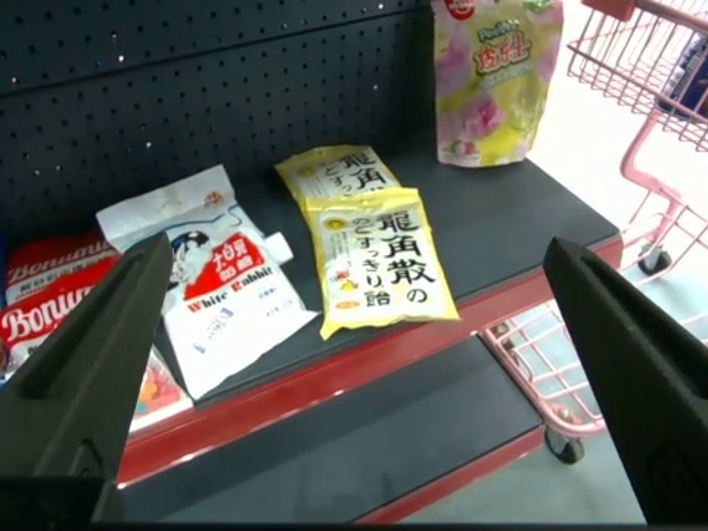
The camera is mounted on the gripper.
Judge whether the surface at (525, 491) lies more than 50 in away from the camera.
nope

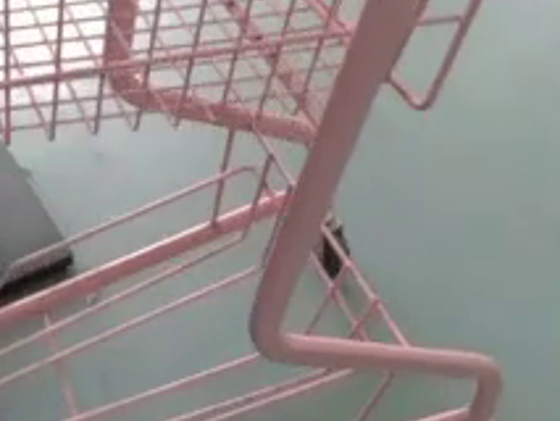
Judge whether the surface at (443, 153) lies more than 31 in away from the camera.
yep

